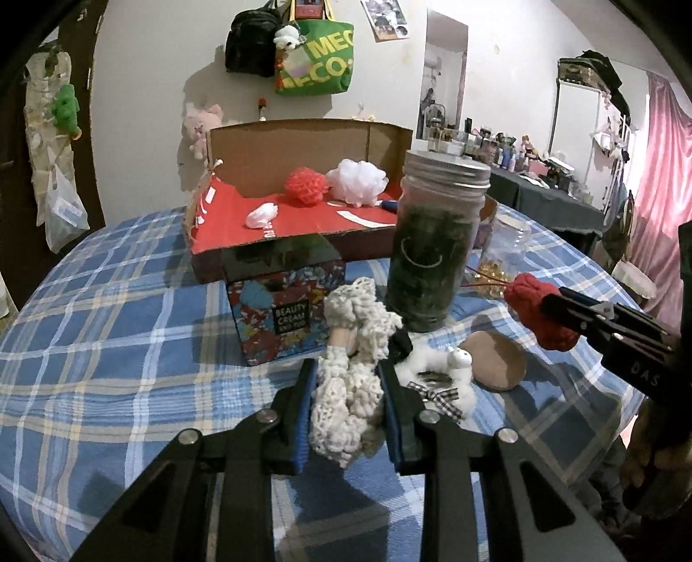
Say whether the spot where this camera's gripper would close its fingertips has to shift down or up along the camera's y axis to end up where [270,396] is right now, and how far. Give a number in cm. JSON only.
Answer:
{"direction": "down", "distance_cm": 2.3}

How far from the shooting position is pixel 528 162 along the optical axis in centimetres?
120.1

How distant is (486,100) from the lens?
45.23 inches

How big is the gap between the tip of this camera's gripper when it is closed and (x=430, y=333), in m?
0.093

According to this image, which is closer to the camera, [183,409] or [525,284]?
[183,409]

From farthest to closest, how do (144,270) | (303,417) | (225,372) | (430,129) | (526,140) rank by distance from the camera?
1. (526,140)
2. (430,129)
3. (144,270)
4. (225,372)
5. (303,417)

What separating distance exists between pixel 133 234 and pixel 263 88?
1037 millimetres

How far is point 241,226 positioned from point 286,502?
1.036ft

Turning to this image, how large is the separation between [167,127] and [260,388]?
4.491 feet

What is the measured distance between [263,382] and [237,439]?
93mm

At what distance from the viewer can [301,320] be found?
0.529ft

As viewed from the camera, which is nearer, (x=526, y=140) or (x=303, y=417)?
(x=303, y=417)

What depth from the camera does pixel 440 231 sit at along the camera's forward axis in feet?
0.499

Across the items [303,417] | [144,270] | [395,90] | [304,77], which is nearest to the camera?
[303,417]

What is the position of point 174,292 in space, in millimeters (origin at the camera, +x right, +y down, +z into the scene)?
(-164, -8, 215)

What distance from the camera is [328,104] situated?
103.0 centimetres

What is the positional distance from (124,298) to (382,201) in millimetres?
391

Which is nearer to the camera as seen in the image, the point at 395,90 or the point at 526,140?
the point at 395,90

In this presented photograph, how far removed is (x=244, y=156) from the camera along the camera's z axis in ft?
1.238

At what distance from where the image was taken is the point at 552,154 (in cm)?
141.6

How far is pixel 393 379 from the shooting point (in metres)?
0.098

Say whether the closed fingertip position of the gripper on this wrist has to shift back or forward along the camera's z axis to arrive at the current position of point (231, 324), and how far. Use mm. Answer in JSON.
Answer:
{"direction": "forward", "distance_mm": 60}

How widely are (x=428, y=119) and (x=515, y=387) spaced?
1.527 metres

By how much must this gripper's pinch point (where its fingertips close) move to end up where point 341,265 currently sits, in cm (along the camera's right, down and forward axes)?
(-0.3, -5.4, 2.1)

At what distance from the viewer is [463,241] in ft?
0.513

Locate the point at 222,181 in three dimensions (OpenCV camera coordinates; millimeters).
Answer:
(-213, -204, 388)

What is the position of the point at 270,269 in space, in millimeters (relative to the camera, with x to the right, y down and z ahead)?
(-40, -16, 136)
